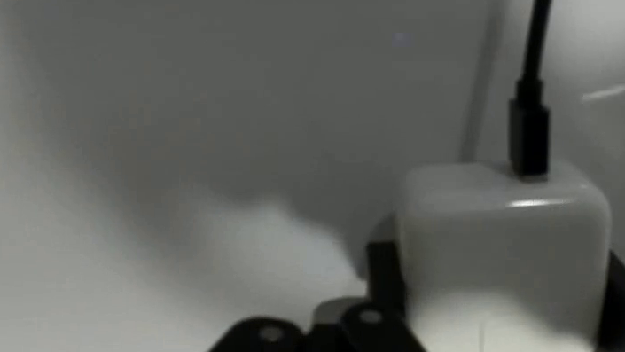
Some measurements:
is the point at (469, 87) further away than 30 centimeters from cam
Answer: nope
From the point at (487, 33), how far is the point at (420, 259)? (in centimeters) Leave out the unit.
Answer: 6.0
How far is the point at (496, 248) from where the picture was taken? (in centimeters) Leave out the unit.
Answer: 13.9
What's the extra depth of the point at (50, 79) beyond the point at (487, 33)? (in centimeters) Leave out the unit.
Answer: 3.3
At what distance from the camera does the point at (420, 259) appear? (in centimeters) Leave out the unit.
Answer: 14.2
